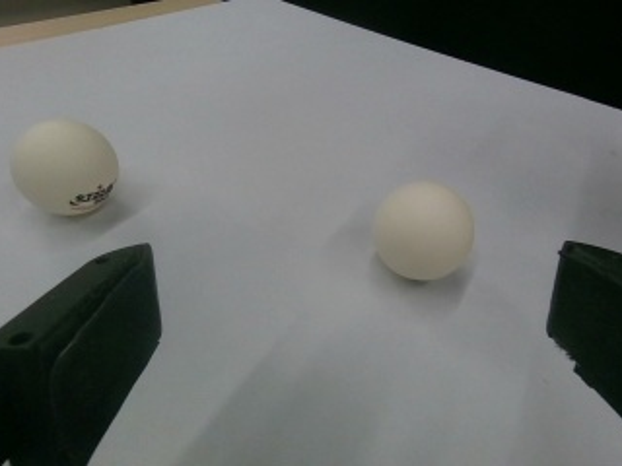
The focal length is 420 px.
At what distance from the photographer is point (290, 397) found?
13.6 cm

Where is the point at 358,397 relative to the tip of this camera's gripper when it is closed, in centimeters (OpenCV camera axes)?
(0.6, 4.6, 2.5)

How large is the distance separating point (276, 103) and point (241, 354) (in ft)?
0.624

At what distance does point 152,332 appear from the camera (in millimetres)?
82

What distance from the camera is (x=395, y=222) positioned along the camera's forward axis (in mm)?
159

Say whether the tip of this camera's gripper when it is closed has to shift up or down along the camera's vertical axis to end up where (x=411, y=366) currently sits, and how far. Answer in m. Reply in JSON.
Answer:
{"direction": "down", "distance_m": 0.040}

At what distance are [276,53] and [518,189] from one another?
0.223 meters

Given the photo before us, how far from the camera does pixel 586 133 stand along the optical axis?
0.309 m

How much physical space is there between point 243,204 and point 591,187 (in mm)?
208

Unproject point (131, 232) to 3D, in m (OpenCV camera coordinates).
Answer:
(-0.078, 0.000, 0.182)

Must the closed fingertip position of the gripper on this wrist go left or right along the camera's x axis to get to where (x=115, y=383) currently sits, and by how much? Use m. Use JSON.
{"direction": "left", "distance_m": 0.042}

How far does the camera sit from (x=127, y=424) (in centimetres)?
12.4

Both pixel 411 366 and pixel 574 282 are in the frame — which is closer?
pixel 574 282

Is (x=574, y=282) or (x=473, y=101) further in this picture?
(x=473, y=101)

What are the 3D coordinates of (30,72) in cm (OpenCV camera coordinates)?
(-18.6, -10.6, 27.7)

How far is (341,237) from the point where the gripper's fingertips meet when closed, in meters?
0.082

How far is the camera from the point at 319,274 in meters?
0.177

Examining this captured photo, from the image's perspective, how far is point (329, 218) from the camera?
8.03 inches

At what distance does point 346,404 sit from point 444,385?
3.6 centimetres

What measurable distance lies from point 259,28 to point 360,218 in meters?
0.270

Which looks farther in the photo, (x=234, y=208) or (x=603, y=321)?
(x=234, y=208)

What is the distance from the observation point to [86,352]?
62 millimetres

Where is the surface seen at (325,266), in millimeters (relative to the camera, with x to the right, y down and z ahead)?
(6, 14, 180)

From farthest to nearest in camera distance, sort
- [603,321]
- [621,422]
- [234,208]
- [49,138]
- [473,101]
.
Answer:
[473,101], [234,208], [49,138], [621,422], [603,321]

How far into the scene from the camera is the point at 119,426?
0.406 feet

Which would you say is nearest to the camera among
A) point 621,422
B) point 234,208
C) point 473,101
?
point 621,422

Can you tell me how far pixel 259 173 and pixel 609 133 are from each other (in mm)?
270
